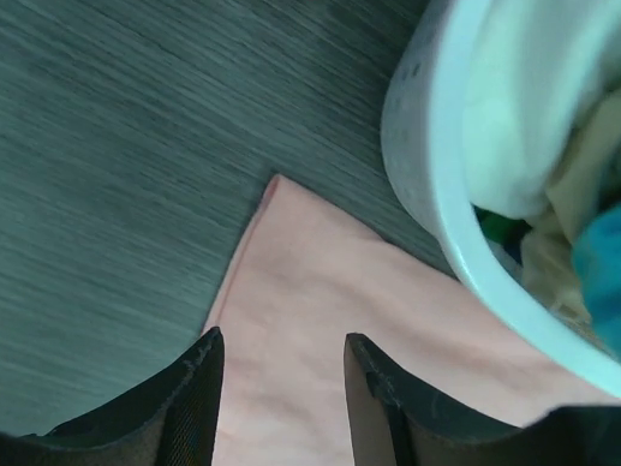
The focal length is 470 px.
The arm's lateral step to align the jaws with the white laundry basket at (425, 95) is 1.5 inches to the right.
The arm's lateral step to align the jaws with the pink cloth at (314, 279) is 0.4 inches to the right.
The approach depth from the fingertips to the pink cloth is about 2.4 inches.
